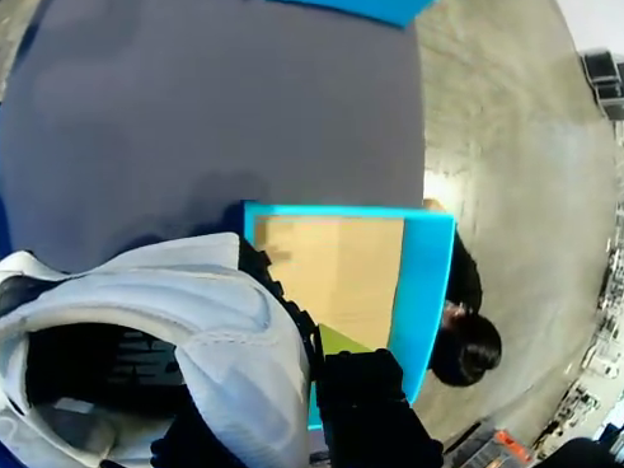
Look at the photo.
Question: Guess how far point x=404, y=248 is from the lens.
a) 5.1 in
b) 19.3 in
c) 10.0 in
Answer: b

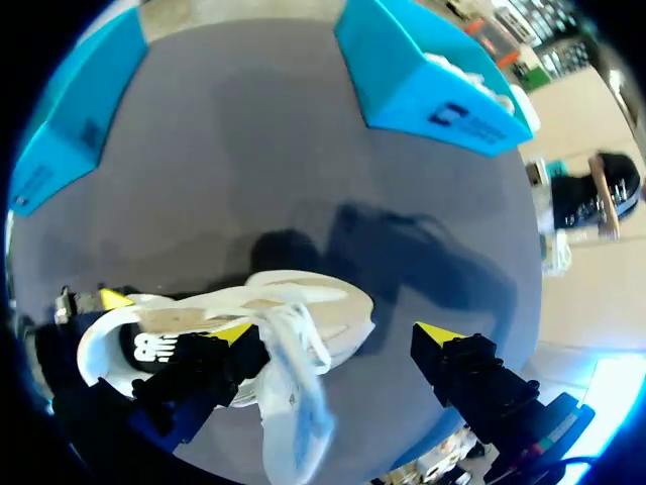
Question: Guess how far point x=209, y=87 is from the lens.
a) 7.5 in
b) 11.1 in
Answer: a

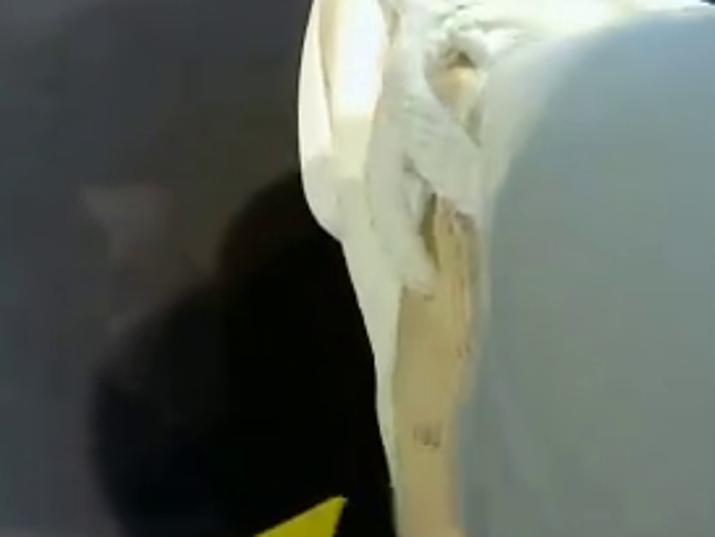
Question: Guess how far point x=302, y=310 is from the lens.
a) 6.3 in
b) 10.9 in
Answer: a

